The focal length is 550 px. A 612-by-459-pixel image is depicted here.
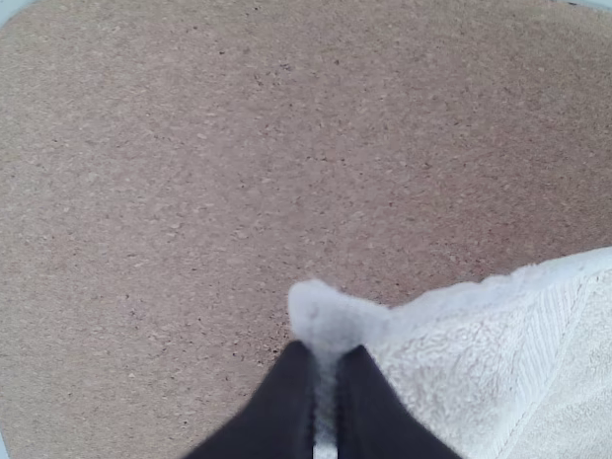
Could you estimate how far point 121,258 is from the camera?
16.1 cm

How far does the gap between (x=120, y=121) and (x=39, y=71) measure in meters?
0.037

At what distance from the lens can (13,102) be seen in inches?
5.95

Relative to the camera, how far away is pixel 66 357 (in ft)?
0.540

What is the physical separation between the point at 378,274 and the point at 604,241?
0.085 metres

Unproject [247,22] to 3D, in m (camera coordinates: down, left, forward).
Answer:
(-0.062, 0.018, 0.152)

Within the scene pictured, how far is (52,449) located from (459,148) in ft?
0.595

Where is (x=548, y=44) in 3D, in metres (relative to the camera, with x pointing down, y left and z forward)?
(-0.063, -0.081, 0.158)

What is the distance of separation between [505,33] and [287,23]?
71 millimetres

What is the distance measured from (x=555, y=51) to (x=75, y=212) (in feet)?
0.547

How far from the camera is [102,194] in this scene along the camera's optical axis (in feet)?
0.517

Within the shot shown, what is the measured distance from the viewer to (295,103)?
0.515 ft

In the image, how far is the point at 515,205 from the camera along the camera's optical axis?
16.5 cm

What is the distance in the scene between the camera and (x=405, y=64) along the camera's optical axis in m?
0.157

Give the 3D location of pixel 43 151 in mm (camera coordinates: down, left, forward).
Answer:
(-25, 85, 154)

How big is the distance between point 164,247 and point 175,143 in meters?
0.031

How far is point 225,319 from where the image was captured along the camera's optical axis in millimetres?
165

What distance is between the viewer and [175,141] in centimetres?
15.7
